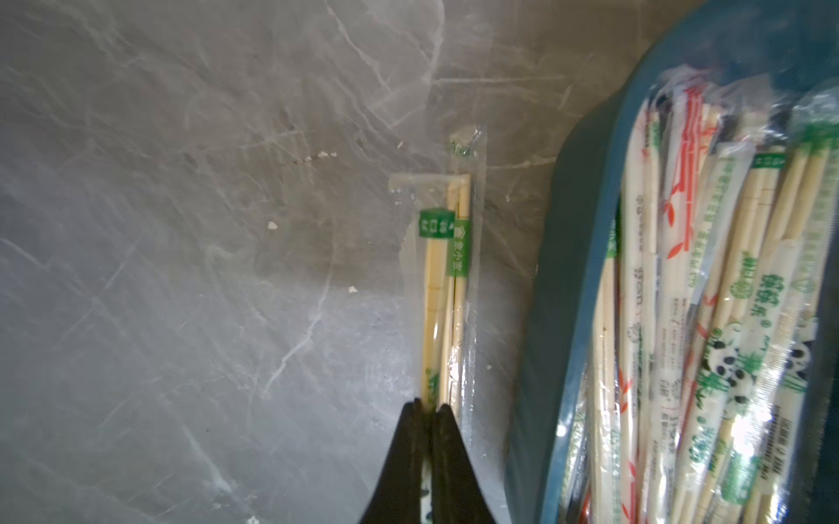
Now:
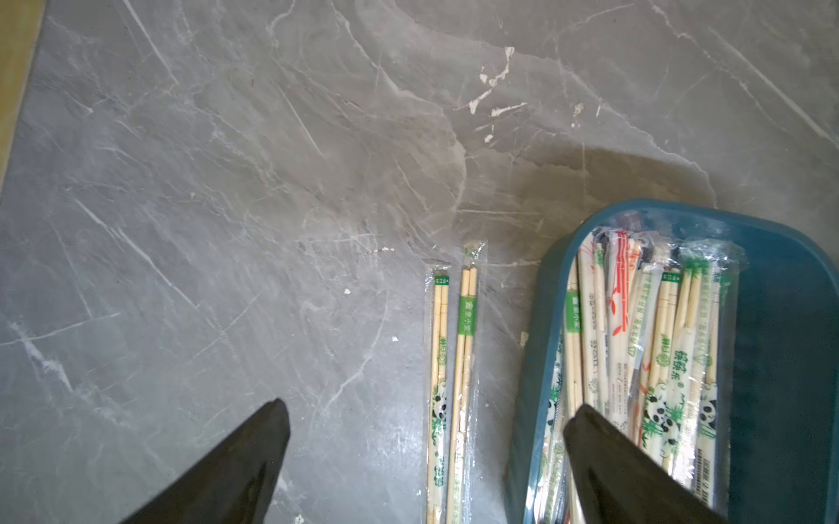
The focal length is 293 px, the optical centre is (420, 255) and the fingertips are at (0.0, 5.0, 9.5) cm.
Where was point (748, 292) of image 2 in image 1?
out of view
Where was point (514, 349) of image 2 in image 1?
[526, 291]
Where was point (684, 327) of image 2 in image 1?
[783, 238]
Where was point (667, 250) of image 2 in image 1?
[766, 116]
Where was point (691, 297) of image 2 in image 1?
[803, 190]
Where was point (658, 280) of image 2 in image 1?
[744, 168]
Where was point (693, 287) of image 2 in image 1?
[810, 174]
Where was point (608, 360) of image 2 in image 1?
[658, 295]
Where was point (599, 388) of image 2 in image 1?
[642, 335]
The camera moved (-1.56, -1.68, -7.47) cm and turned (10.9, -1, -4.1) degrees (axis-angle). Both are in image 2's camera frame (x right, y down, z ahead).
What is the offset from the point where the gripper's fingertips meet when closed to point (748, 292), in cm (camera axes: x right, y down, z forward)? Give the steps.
Match in image 1: out of view, so can't triangulate
Estimated depth ≈ 19.0 cm
Right of the camera = (x - centre x) * depth / focal length = (748 - 420) * 19.0 / 293 = 21.3 cm
Down from the camera = (y - centre y) * depth / focal length = (292 - 255) * 19.0 / 293 = 2.4 cm
From the fingertips = (right, down, depth) - fingertips = (21.3, 2.4, 19.0) - (0.0, 5.0, 9.5) = (21.3, -2.6, 9.5) cm
Between the fingers? no
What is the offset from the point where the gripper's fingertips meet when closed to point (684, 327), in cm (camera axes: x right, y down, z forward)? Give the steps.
Match in image 1: (783, 238)
Lens distortion: small
Corrected for the turn = (783, 238) rotated by (-10.9, 1, 4.1) degrees = (800, 322)
Disparity in x = 800 - 684 = 116 px
Pixels from centre = 800 - 420 = 380 px
Depth = (focal length * move right - pixels from centre * move ahead) / disparity = (293 * (-1.56) - 380 * (-7.47)) / 116 = (-457.08 - (-2838.6)) / 116 = 2381.52 / 116 = 20.5 cm
Right of the camera ≈ 18.5 cm
Down from the camera ≈ 4.7 cm
From the fingertips = (right, down, depth) - fingertips = (18.5, 4.7, 20.5) - (0.0, 5.0, 9.5) = (18.5, -0.3, 11.0) cm
Between the fingers? no
